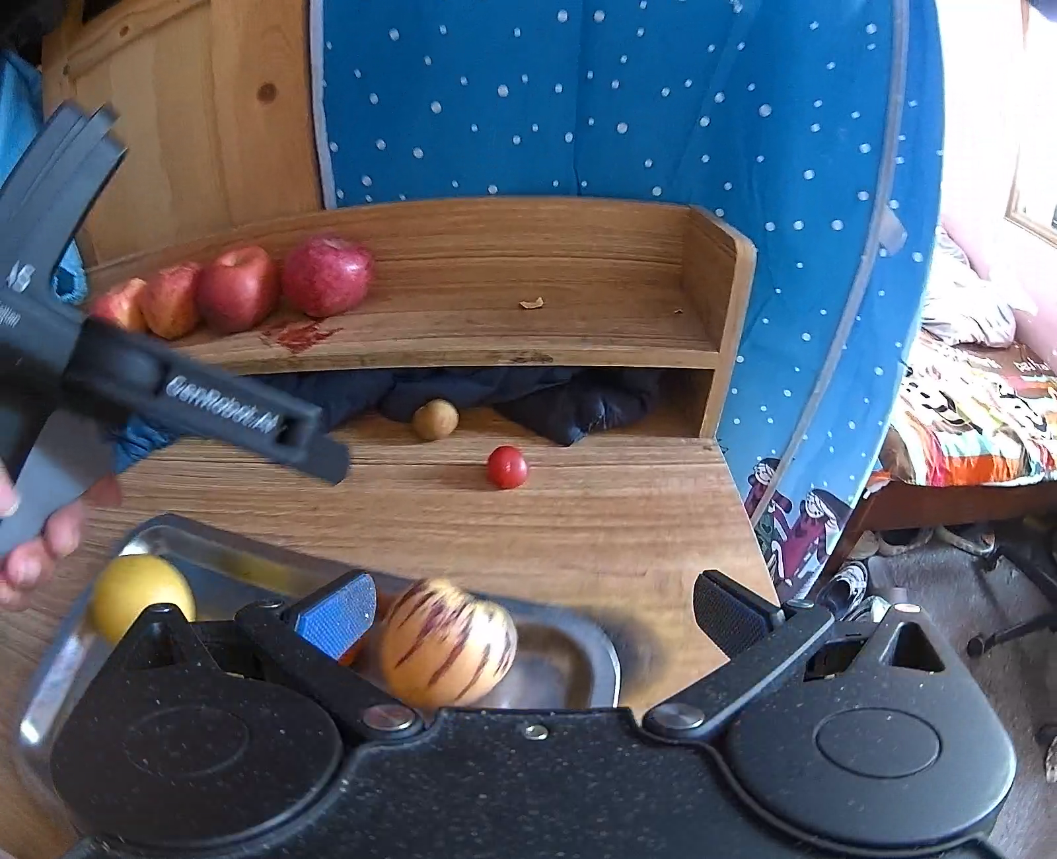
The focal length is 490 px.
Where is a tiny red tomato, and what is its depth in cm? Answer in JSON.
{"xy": [507, 467], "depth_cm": 28.9}
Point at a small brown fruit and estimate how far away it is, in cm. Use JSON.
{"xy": [435, 419], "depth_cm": 31.6}
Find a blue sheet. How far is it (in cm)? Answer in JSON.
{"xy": [594, 105], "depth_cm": 28.5}
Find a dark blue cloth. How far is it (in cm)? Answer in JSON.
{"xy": [562, 396], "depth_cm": 32.2}
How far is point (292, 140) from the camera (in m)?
0.294
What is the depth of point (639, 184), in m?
0.329
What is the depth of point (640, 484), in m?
0.295
